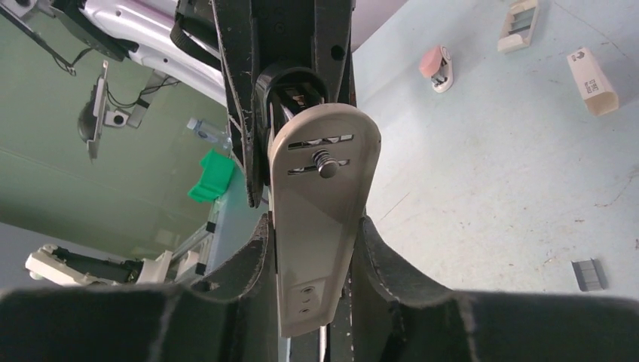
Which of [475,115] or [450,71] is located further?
[450,71]

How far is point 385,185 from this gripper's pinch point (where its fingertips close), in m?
0.313

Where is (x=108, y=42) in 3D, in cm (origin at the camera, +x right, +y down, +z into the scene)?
(-26.4, -17.1, 39.7)

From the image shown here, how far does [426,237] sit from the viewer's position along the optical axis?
0.363 meters

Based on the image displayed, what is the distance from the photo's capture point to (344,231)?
13.0 cm

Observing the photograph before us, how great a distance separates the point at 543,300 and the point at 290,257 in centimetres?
10.4

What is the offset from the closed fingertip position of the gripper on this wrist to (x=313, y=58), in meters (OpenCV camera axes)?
(-0.003, -0.085, 0.031)

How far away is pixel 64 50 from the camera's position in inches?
33.48

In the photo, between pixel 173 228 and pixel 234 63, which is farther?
pixel 173 228

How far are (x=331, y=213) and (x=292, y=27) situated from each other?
11.8 cm

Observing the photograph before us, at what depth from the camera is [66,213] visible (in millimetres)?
1740

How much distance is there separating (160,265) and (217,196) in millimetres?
297

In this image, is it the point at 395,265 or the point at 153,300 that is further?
the point at 395,265

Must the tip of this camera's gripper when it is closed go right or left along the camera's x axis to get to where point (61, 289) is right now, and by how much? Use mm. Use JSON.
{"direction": "left", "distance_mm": 26}

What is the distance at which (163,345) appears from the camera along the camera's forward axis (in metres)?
0.032

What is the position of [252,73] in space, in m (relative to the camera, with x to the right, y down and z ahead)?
(-0.036, -0.055, 0.165)

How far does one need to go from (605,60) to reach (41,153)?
1.927m

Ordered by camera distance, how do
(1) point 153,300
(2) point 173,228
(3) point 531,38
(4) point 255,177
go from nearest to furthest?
(1) point 153,300
(4) point 255,177
(3) point 531,38
(2) point 173,228

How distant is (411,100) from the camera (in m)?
0.486

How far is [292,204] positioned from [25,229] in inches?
93.73

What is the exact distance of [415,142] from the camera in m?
0.440

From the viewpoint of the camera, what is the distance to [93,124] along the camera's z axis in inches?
26.62

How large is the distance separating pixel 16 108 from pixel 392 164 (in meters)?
1.609

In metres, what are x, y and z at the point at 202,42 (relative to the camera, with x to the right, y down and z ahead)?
(-0.098, -0.114, 0.265)

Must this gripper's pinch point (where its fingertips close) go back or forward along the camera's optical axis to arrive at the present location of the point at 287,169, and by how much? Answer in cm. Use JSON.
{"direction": "back", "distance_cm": 4.6}

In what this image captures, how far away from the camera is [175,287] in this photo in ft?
0.114

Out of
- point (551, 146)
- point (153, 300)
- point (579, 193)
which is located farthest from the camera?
point (551, 146)
